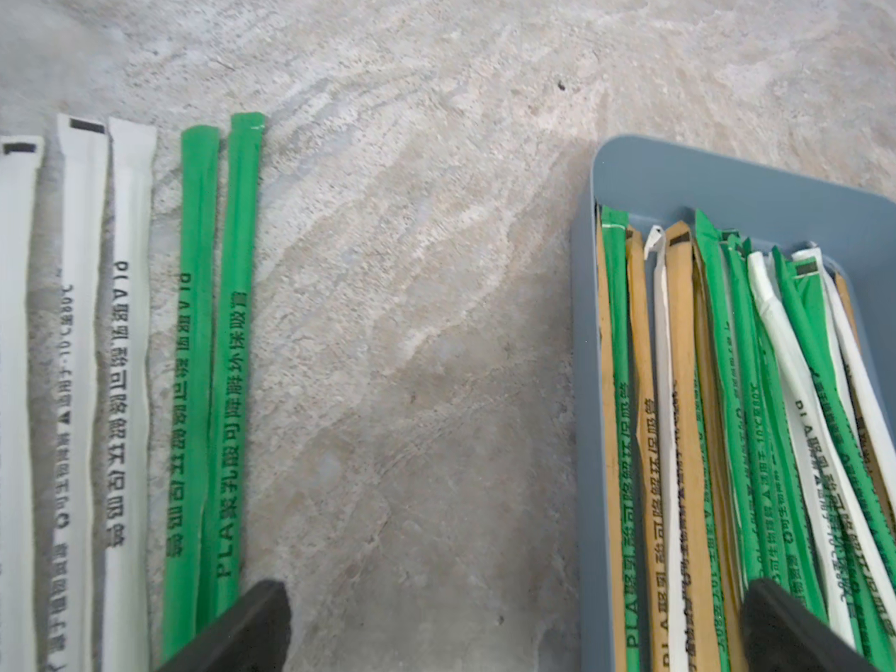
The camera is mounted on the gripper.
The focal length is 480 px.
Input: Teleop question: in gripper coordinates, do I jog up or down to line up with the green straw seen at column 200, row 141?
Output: Up.
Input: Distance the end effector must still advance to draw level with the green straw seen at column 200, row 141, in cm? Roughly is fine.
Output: ~15 cm.
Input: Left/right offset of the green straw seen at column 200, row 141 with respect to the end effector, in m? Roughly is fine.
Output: Left: 0.13 m.
